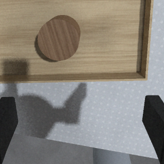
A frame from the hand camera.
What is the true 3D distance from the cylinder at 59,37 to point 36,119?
15 centimetres
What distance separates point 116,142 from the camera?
35 centimetres
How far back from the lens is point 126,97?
32 centimetres
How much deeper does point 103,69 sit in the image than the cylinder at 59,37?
6 centimetres
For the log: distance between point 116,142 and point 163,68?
14 centimetres
